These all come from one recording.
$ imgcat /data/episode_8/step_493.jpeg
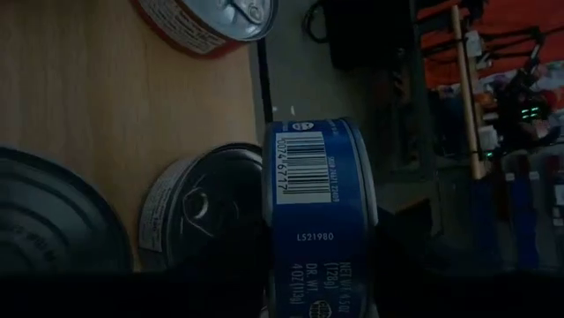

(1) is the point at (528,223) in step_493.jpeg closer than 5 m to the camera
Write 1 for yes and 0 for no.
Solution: 1
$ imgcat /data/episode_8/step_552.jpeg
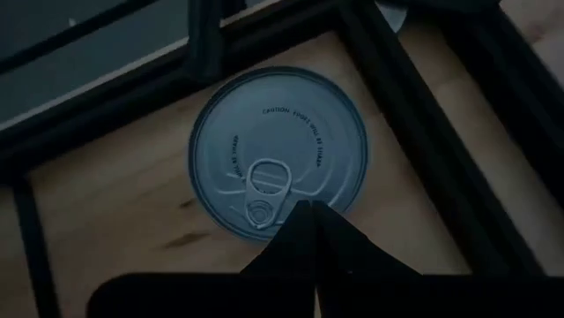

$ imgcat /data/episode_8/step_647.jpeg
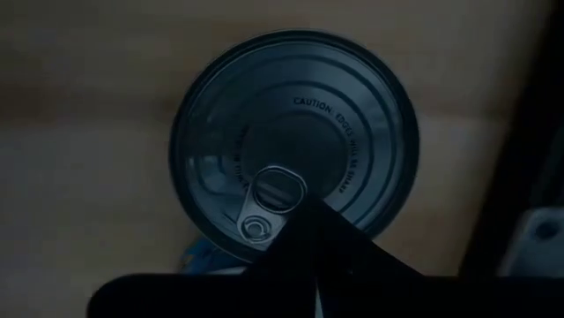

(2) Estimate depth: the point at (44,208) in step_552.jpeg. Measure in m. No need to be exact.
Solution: 0.2 m
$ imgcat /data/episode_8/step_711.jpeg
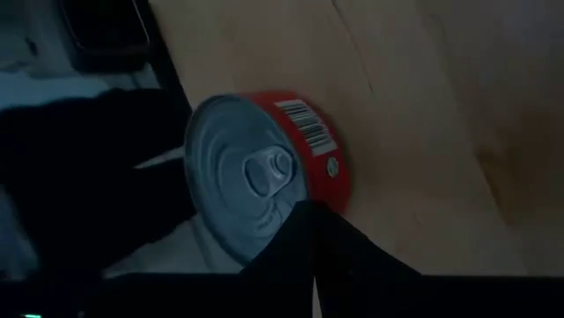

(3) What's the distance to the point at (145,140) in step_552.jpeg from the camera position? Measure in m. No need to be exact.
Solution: 0.2 m
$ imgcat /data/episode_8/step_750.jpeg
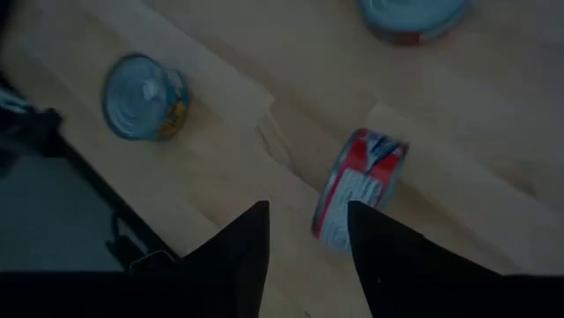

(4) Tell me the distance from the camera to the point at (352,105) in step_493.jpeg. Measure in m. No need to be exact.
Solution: 2.5 m
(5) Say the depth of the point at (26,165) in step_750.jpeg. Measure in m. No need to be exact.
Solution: 0.4 m
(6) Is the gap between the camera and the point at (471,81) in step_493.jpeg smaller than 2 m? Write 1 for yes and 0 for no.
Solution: 0
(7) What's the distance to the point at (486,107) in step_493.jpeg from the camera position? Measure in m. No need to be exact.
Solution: 2.4 m
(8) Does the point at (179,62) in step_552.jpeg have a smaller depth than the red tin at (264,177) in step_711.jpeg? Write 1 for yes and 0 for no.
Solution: 0
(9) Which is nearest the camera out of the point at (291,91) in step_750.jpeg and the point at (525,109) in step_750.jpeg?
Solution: The point at (525,109) in step_750.jpeg
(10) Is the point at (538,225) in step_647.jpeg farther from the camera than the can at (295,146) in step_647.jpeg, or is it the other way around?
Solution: The point at (538,225) in step_647.jpeg
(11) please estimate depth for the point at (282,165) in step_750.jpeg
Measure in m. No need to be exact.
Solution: 0.3 m
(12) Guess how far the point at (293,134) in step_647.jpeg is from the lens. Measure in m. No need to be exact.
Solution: 0.1 m
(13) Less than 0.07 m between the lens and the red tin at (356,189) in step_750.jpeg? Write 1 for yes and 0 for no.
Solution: 0
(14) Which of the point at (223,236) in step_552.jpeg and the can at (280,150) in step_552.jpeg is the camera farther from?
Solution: The point at (223,236) in step_552.jpeg
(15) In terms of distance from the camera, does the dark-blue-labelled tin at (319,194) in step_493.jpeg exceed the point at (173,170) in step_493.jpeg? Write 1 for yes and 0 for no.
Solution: 0
